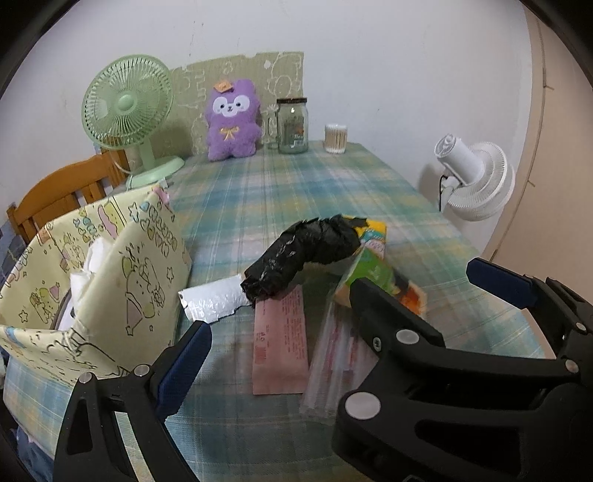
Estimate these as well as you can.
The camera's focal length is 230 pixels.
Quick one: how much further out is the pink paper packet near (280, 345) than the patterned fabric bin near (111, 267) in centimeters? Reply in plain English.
My estimate is 7 cm.
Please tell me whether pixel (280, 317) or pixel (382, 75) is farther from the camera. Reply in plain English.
Looks like pixel (382, 75).
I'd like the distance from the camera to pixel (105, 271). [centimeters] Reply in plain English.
Maybe 9 cm.
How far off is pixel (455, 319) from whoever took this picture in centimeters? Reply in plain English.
17 cm, roughly.
